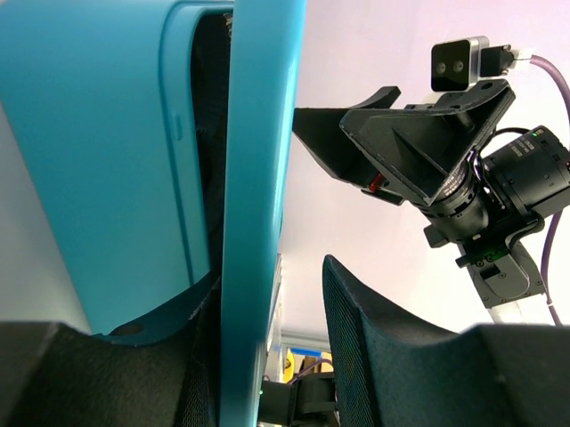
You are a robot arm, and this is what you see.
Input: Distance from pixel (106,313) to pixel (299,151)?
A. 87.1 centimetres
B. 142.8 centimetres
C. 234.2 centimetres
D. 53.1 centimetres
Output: D.
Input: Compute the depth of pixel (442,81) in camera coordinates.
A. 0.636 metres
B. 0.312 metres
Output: B.
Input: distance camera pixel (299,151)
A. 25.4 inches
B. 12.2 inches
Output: A.
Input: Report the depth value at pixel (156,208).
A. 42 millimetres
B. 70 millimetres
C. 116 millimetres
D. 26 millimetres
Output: C.
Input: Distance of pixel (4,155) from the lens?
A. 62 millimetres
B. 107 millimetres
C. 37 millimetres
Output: B.
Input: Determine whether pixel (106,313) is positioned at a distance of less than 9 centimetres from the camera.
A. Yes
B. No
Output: B.
